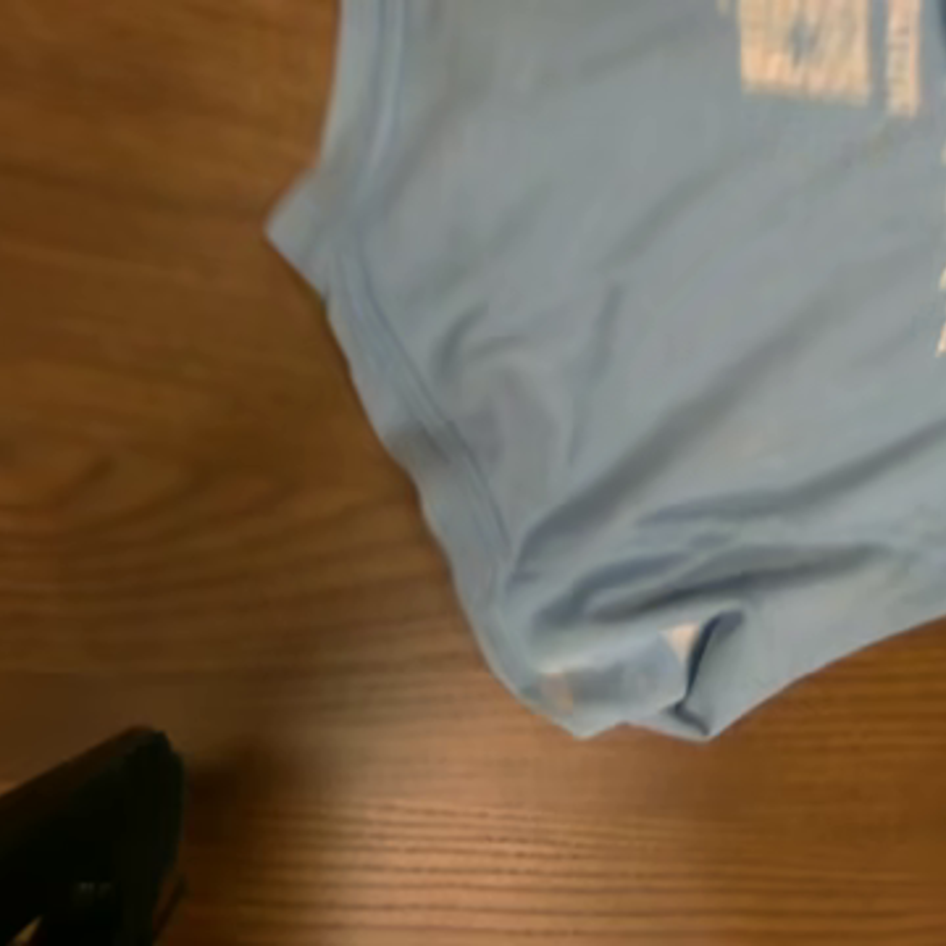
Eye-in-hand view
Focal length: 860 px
* **forward TCP travel left to the light blue T-shirt seen at (639, 232) (millimetres):** 243
* **the light blue T-shirt seen at (639, 232) left or right of hand:** right
